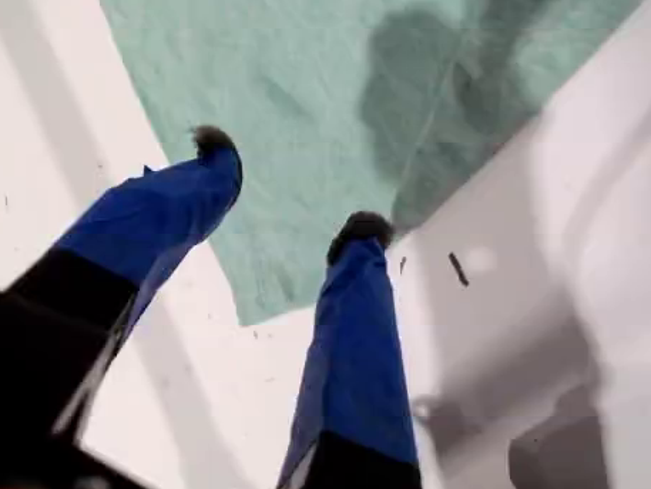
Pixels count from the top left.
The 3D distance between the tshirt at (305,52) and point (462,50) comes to 67 mm.
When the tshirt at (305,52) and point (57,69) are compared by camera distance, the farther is point (57,69).
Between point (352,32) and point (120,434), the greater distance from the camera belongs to point (120,434).
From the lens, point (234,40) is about 310 mm away.
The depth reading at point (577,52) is 259 mm.
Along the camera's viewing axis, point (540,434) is 308 mm out.
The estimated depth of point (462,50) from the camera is 275 mm.
